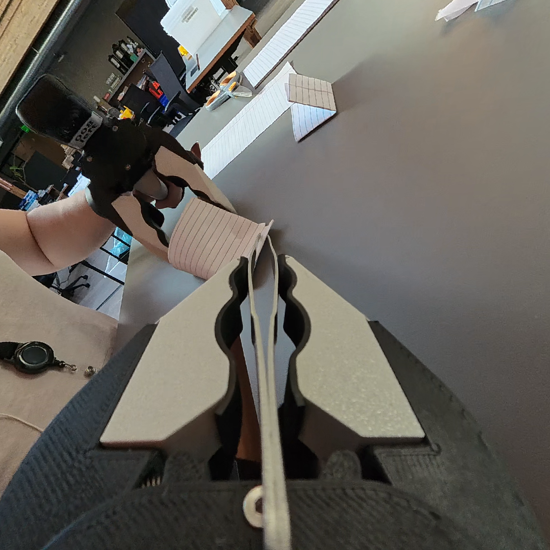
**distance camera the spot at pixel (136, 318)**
Depth: 359 mm.

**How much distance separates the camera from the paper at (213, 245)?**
Around 268 mm.

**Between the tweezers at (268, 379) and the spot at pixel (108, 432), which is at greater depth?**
The farther one is the tweezers at (268, 379).

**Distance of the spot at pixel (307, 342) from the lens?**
Roughly 88 mm.

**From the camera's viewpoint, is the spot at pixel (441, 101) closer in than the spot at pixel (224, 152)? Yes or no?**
yes

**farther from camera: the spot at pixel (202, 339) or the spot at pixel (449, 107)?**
Looks like the spot at pixel (449, 107).

